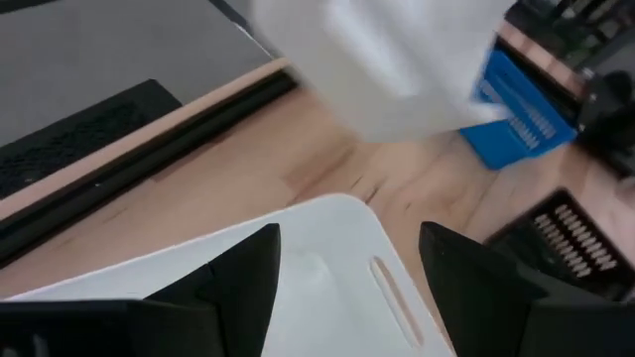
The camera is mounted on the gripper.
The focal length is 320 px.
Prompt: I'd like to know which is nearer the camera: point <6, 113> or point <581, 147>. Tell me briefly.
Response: Point <581, 147> is nearer.

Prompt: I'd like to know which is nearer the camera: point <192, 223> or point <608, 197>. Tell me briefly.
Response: Point <192, 223> is nearer.

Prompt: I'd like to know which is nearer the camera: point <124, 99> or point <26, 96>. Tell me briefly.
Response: Point <124, 99> is nearer.

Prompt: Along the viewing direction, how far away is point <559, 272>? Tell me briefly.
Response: The camera is 13.5 in from point <559, 272>.

